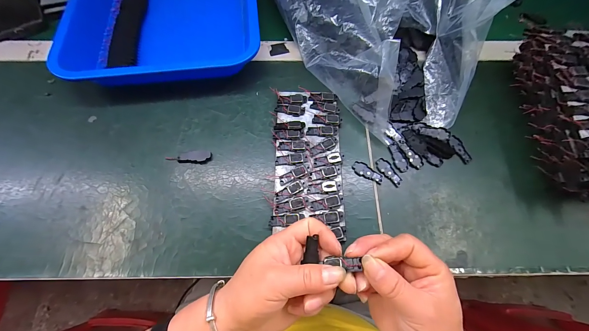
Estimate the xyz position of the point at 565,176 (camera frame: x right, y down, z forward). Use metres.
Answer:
(0.310, 0.013, 0.287)

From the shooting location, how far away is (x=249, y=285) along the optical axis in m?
0.198

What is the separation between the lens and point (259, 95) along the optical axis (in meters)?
0.353

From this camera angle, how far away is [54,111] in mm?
338

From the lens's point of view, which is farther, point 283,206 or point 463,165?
point 463,165

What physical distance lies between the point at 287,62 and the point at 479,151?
290 mm

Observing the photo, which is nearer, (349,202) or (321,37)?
(349,202)

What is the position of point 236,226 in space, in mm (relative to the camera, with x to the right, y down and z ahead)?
(-65, 68, 280)

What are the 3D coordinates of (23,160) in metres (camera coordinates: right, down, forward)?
(-0.332, -0.006, 0.308)

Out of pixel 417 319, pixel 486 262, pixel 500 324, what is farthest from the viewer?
pixel 500 324

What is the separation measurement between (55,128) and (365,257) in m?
0.405

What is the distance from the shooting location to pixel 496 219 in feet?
0.930

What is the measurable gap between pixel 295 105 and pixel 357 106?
83 mm

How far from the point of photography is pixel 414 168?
1.015 ft

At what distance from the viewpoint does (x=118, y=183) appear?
29.5 cm

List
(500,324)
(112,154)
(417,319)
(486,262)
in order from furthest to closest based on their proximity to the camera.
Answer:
(500,324)
(112,154)
(486,262)
(417,319)

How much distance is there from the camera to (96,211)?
0.938 feet

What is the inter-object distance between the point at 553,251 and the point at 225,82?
45.0cm

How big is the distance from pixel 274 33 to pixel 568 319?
1.160 meters

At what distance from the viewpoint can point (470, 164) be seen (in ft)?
1.026

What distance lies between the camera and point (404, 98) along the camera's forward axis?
0.346 meters

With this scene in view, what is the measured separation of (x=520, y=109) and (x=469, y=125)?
7.1cm

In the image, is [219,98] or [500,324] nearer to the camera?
[219,98]
